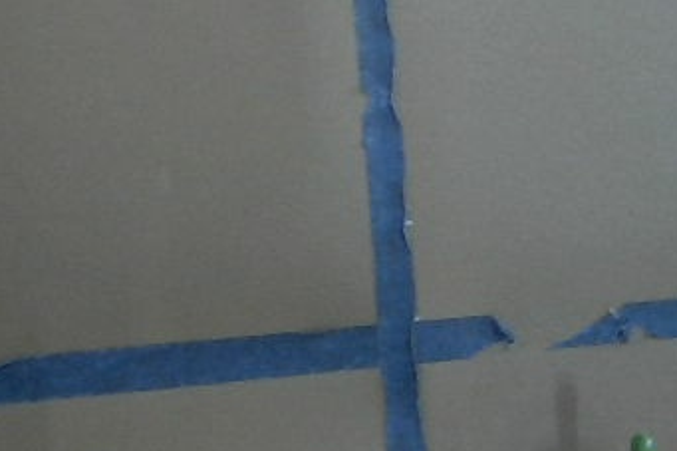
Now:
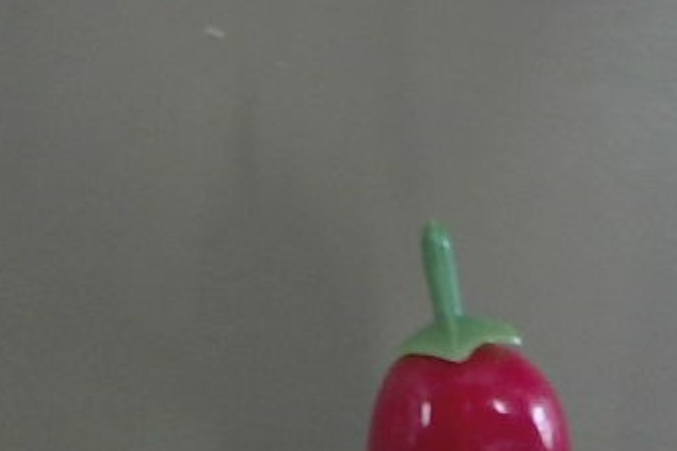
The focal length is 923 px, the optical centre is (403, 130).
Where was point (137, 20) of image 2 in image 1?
out of view
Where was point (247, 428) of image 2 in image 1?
out of view
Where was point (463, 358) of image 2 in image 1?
moved
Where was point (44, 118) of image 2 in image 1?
out of view
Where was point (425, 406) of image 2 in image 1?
moved
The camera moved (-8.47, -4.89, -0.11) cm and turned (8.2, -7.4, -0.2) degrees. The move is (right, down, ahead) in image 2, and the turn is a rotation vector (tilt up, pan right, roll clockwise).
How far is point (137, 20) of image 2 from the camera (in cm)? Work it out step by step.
Match in image 1: out of view, so can't triangulate
Estimated depth ≈ 25.5 cm
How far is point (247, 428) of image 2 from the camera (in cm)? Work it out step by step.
Match in image 1: out of view, so can't triangulate
Estimated depth ≈ 22.2 cm
